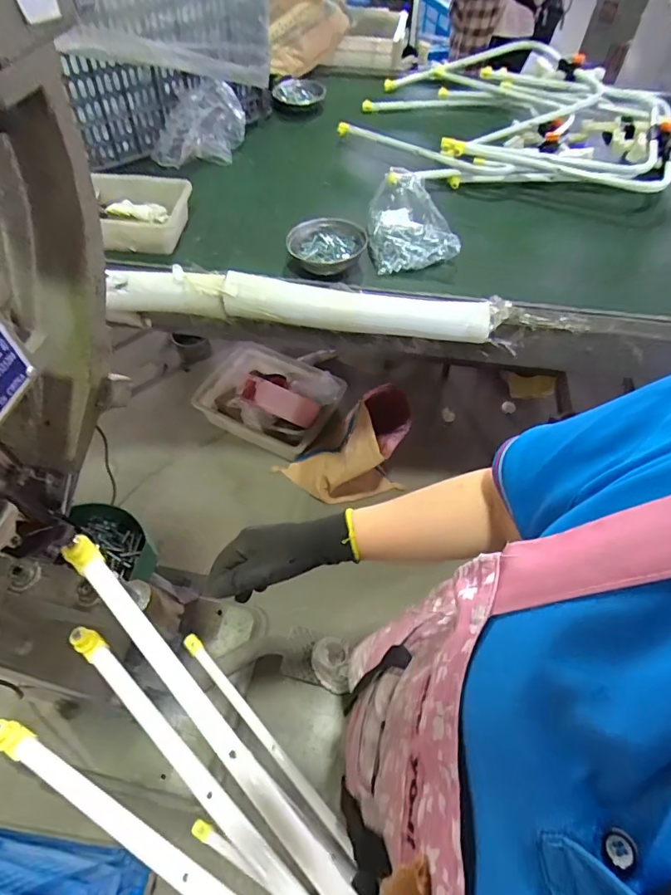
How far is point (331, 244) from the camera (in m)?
0.896
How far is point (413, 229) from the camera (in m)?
0.943
